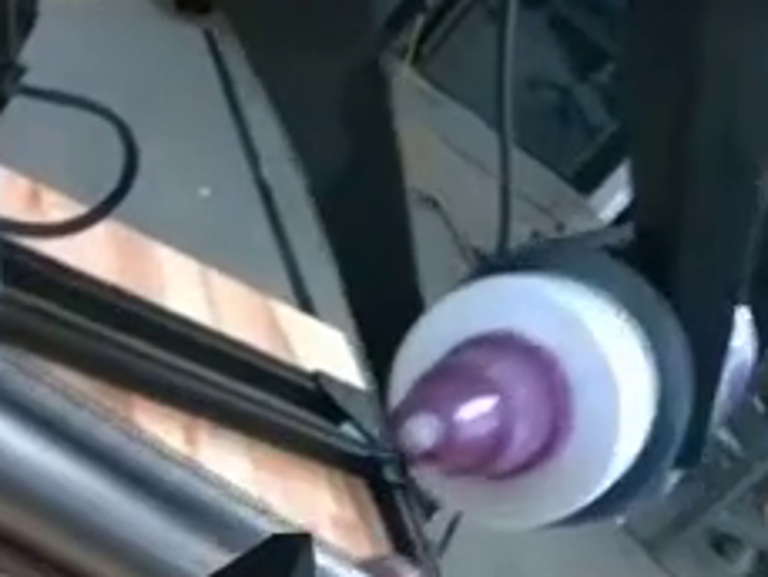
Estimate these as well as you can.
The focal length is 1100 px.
width of the purple nozzle at <481, 414>?
=> 1.7 centimeters
How far is the purple nozzle at <481, 414> from where the picture was taken?
=> 10.6 centimeters
